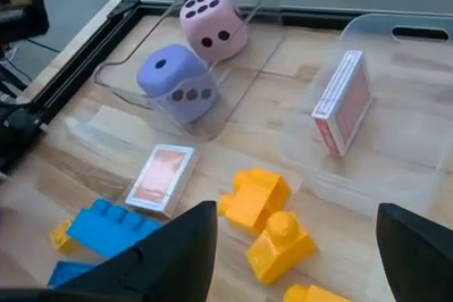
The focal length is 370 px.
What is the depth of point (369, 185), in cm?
37.7
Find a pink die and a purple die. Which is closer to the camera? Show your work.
Pink die: pixel (216, 32), depth: about 53.6 cm
Purple die: pixel (176, 82), depth: about 47.0 cm
Depths: 47.0 < 53.6
Answer: purple die
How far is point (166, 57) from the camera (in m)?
0.491
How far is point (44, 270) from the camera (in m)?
0.478
